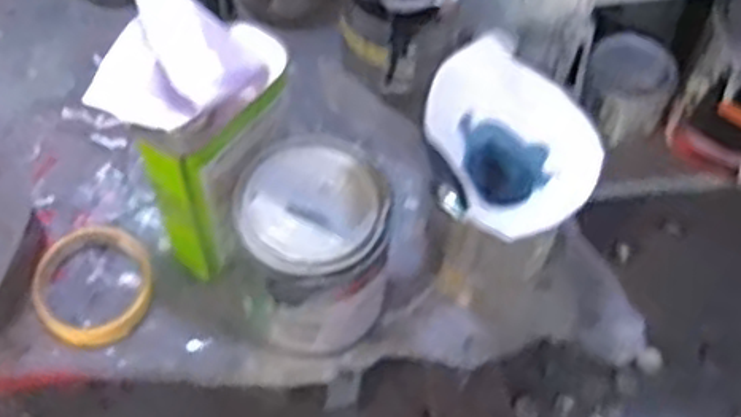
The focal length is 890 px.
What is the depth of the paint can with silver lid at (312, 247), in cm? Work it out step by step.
Opposite edges: (314, 137), (314, 356)
True size ≈ 15.2 cm
Apparent size = 356 - 137 = 219 px
Depth = focal length × true size / apparent size = 890 × 15.2 / 219 = 61.8 cm
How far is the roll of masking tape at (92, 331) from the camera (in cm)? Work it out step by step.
Opposite edges: (93, 225), (93, 350)
True size ≈ 9.6 cm
Apparent size = 350 - 225 = 125 px
Depth = focal length × true size / apparent size = 890 × 9.6 / 125 = 68.4 cm
